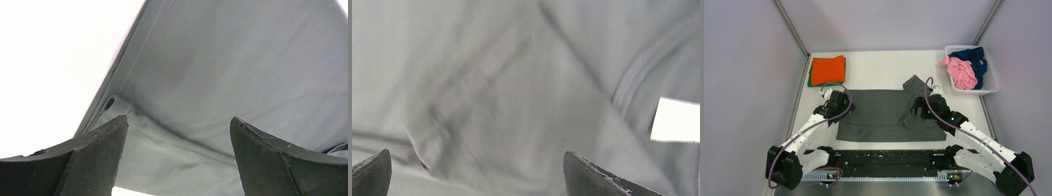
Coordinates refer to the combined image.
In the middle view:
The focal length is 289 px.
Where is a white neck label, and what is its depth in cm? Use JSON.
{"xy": [681, 121], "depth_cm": 19.1}
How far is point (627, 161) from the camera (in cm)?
20.4
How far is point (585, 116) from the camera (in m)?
0.210
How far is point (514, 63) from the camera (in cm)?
22.3
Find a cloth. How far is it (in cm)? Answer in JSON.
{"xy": [368, 41], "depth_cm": 26.3}
